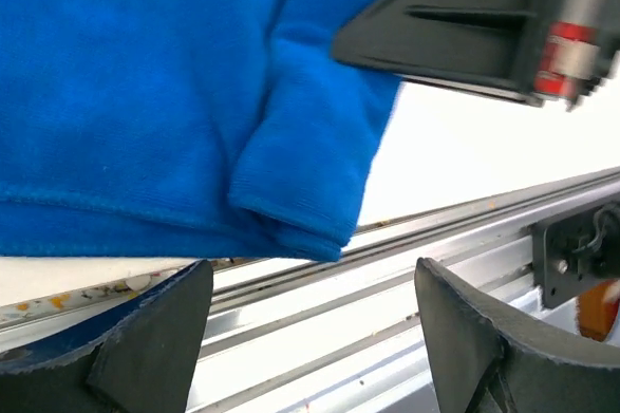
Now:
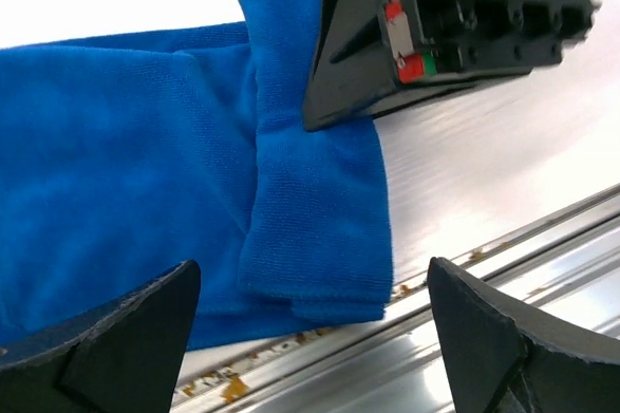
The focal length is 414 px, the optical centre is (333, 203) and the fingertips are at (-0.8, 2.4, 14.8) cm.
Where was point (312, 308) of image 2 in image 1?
[303, 240]
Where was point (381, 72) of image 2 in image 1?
[484, 59]
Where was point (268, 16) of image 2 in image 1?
out of view
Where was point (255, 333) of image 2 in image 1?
[184, 250]
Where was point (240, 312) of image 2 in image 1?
[194, 226]
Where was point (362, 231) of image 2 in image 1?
[358, 177]
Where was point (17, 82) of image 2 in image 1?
out of view
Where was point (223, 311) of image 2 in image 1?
[175, 220]
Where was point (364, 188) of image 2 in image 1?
[373, 139]
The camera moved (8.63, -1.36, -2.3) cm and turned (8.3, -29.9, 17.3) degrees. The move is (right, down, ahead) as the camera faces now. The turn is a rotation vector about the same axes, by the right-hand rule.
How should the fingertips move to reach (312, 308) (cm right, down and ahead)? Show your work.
Same point in image 1: (303, 240)
Lens distortion: small
Without the rotation = (303, 240) rotated by (-8.3, 29.9, -17.3) degrees = (557, 282)
Shift in x = 557 − 312 = 245 px
Pixels from centre = 557 − 333 = 224 px
Depth = (focal length × move right − pixels from centre × move ahead) / shift = (414 × 8.63 − 224 × (-2.3)) / 245 = (3572.82 − (-515.2)) / 245 = 4088.02 / 245 = 16.7 cm
Right of the camera = (x − centre x) × depth / focal length = (312 − 333) × 16.7 / 414 = -0.8 cm
Down from the camera = (y − centre y) × depth / focal length = (308 − 203) × 16.7 / 414 = 4.2 cm
Offset = (right, down, depth) − fingertips = (-0.8, 4.2, 16.7) − (-0.8, 2.4, 14.8) = (0.0, 1.8, 1.9) cm
If I closed now, would that point be between the fingertips? no
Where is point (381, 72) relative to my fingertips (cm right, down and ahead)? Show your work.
Same point in image 1: (484, 59)
Lens distortion: small
Without the rotation = (484, 59) rotated by (-8.3, 29.9, -17.3) degrees = (727, -7)
Shift in x = 727 − 381 = 346 px
Pixels from centre = 727 − 333 = 394 px
Depth = (focal length × move right − pixels from centre × move ahead) / shift = (414 × 8.63 − 394 × (-2.3)) / 346 = (3572.82 − (-906.2)) / 346 = 4479.02 / 346 = 12.9 cm
Right of the camera = (x − centre x) × depth / focal length = (381 − 333) × 12.9 / 414 = 1.5 cm
Down from the camera = (y − centre y) × depth / focal length = (72 − 203) × 12.9 / 414 = -4.1 cm
Offset = (right, down, depth) − fingertips = (1.5, -4.1, 12.9) − (-0.8, 2.4, 14.8) = (2.3, -6.5, -1.9) cm
If I closed now, would that point be between the fingertips? no
